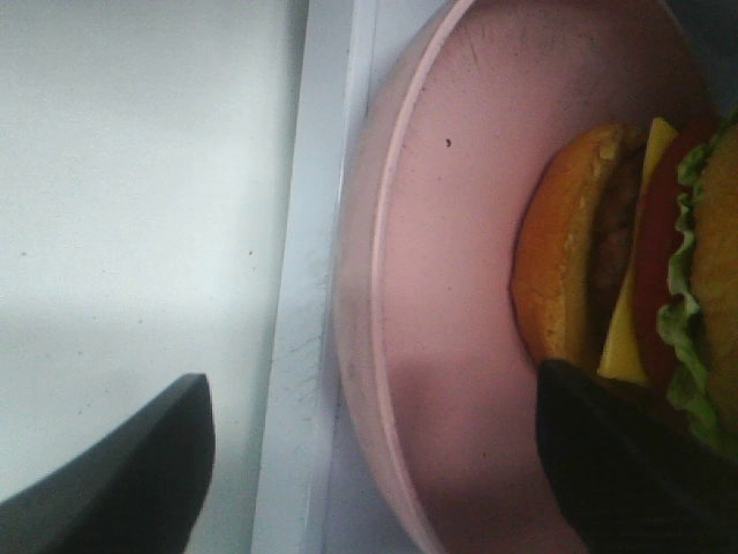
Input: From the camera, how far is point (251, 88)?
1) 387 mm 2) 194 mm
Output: 2
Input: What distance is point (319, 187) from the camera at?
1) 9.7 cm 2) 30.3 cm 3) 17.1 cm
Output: 3
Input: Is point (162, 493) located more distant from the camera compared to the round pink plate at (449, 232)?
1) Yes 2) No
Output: 2
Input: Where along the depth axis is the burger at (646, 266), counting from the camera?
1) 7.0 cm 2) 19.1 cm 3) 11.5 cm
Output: 2
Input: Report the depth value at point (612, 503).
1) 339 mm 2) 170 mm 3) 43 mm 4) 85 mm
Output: 4
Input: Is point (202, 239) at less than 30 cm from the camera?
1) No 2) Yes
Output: 2
